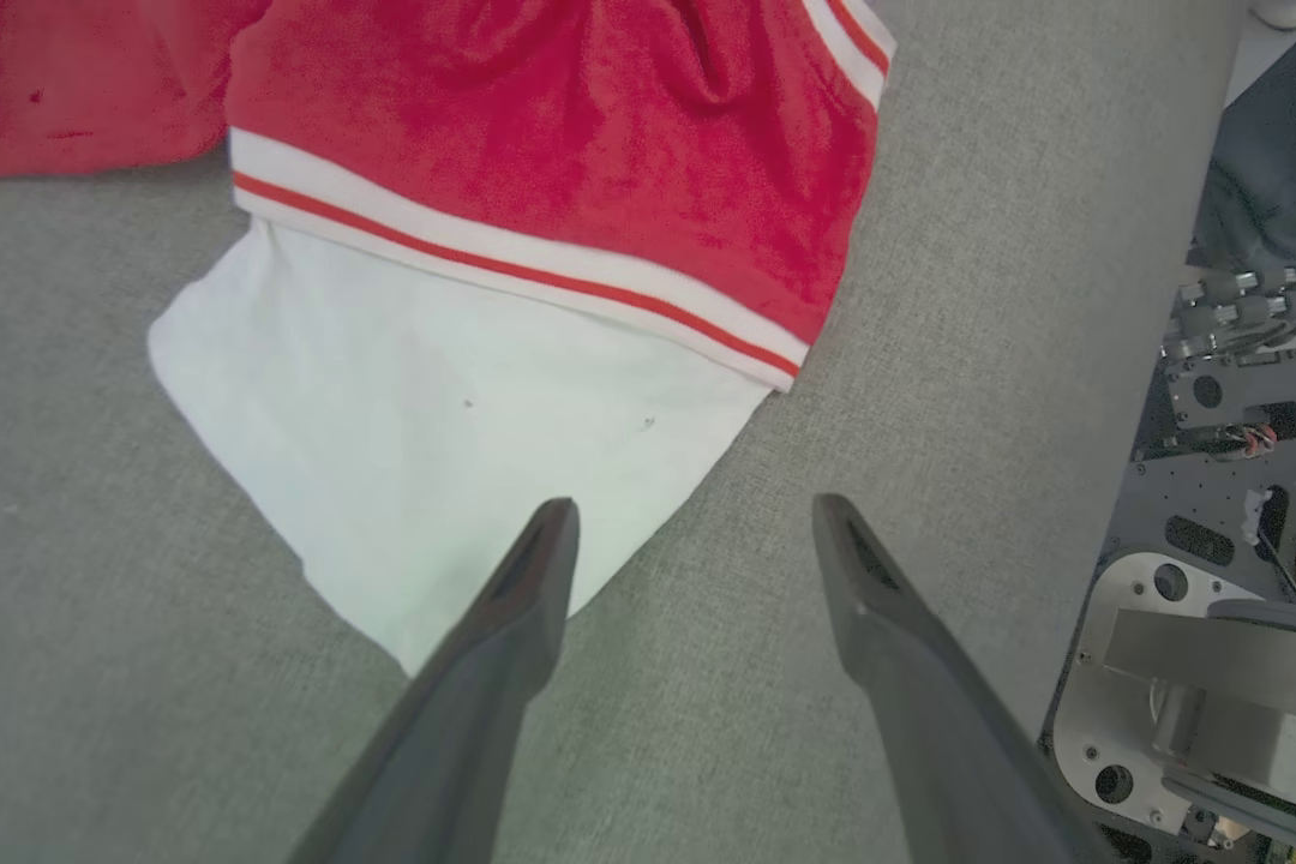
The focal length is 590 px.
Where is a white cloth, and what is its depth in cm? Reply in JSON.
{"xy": [406, 400], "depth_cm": 16.3}
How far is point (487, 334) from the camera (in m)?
0.17
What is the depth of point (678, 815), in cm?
16.5
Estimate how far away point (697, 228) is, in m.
0.17
